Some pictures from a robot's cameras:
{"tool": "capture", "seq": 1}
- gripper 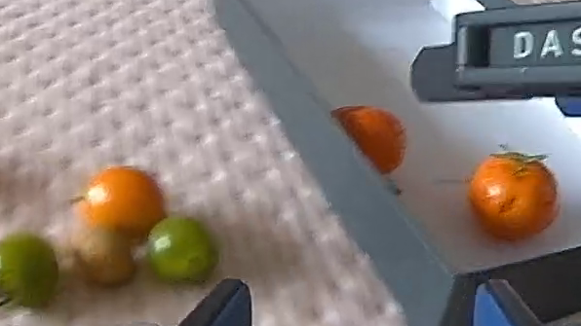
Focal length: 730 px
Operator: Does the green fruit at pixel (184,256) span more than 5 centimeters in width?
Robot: no
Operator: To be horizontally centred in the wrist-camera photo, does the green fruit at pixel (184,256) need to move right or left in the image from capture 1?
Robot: right
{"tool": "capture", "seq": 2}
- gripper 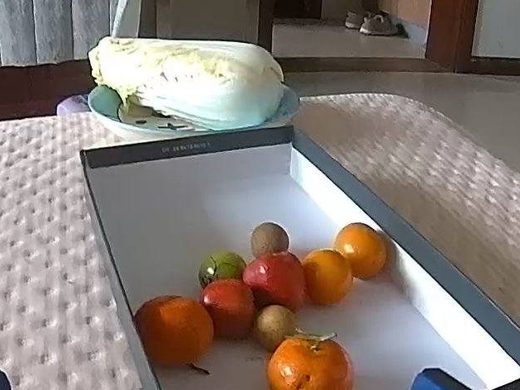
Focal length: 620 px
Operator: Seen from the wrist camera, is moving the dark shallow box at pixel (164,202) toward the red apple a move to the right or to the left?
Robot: right
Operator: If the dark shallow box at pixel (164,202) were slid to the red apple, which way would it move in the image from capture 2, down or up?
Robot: down
